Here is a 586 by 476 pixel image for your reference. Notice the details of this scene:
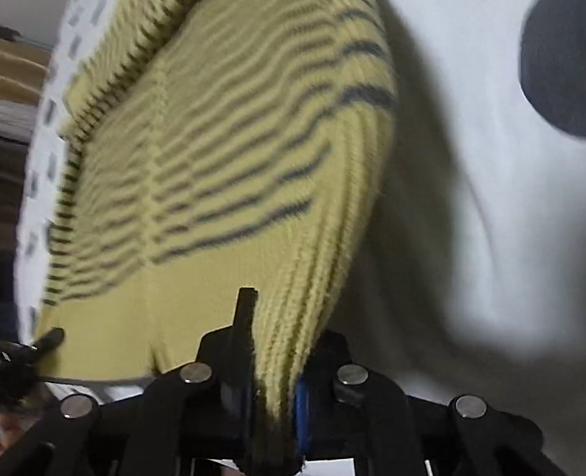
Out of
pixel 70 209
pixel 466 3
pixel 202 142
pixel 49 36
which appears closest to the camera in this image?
pixel 466 3

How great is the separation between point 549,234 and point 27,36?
2730 mm

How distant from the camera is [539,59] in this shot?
0.126 m

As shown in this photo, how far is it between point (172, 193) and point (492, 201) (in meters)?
0.227

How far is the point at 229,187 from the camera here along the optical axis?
0.237 metres

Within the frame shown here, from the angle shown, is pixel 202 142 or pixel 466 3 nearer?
pixel 466 3

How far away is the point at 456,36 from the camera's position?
15.5cm

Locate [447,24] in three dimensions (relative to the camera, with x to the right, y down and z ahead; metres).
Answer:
(0.078, -0.102, 0.158)

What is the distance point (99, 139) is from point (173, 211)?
259mm

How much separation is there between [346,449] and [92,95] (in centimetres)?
49.5

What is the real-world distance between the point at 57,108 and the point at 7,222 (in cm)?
117.9

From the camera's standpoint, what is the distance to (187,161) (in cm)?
27.9

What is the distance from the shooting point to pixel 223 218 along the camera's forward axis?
0.770 feet

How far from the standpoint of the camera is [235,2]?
266mm

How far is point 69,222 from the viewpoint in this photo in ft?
1.538

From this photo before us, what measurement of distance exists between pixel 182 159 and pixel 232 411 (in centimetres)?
23.6

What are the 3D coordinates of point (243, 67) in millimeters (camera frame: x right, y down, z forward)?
(-33, -115, 244)

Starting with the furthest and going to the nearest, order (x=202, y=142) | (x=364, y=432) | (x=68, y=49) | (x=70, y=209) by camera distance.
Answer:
(x=68, y=49) → (x=70, y=209) → (x=202, y=142) → (x=364, y=432)

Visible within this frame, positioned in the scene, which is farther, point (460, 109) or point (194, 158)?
point (194, 158)

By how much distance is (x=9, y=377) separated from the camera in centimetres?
28.6

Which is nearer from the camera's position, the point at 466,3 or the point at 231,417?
the point at 231,417

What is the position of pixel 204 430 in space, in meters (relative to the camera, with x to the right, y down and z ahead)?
(-0.019, 0.043, 0.076)

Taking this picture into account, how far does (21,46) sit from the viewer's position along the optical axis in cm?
169.7
